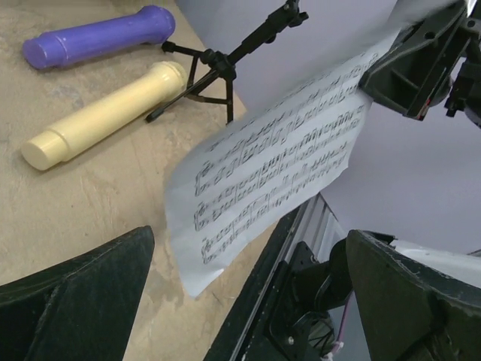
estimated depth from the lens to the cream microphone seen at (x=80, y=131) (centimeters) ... 27.5
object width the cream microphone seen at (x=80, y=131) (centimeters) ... 3.1
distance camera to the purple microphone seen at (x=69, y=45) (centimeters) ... 30.6
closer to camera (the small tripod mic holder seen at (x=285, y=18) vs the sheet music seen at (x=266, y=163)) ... sheet music
